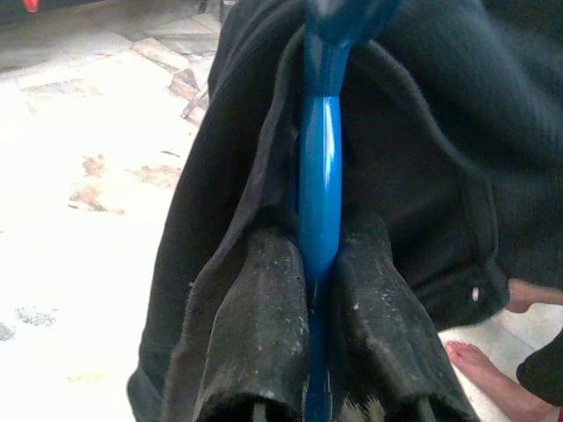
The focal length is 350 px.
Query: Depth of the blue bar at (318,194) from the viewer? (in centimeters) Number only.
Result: 7.6
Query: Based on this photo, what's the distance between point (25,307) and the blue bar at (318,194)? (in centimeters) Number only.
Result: 90.4
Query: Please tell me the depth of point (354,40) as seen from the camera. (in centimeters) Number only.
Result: 6.4
